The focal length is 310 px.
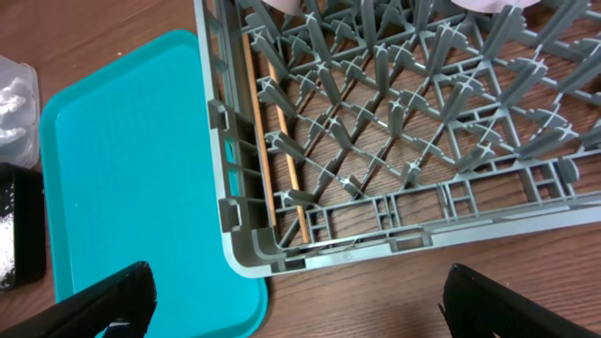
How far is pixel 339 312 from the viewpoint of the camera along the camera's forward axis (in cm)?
31.5

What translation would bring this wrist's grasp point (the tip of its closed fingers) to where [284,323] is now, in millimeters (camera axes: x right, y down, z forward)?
(-15, 134, 235)

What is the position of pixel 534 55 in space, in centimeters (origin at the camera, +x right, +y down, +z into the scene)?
(22.8, -10.8, 29.0)

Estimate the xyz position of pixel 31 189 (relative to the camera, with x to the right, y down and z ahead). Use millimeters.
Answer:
(-397, 32, 450)

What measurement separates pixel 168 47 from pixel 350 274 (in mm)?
395

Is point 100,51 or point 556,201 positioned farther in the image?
point 100,51

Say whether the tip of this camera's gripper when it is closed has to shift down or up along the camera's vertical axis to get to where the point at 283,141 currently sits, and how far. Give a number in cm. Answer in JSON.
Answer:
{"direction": "up", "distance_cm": 6.2}

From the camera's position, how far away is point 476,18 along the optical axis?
0.997 ft

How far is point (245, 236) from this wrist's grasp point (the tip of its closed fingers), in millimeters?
201

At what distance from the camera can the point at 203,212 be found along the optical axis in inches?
15.01

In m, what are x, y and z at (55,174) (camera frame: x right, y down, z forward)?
(-0.370, 0.010, 0.462)

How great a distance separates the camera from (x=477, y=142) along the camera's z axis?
0.974 feet

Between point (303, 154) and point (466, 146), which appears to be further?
point (303, 154)

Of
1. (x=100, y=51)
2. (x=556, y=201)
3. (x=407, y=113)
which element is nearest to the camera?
(x=556, y=201)

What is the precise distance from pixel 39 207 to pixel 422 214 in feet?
1.739

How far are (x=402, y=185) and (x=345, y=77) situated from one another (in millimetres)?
143

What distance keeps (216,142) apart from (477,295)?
0.240 meters

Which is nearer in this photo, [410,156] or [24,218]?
[410,156]

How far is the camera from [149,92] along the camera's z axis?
0.438m

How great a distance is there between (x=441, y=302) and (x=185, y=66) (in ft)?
1.394

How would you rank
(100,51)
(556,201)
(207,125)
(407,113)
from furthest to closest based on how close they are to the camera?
(100,51)
(207,125)
(407,113)
(556,201)

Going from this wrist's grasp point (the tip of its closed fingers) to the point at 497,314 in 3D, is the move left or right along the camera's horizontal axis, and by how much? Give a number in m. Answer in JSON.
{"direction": "right", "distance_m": 0.047}

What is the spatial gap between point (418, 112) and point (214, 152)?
0.213 meters

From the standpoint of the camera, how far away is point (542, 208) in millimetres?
242

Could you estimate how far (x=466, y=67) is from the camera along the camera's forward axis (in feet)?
1.022

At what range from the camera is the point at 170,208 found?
1.303 feet

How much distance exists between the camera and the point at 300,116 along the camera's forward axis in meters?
0.352
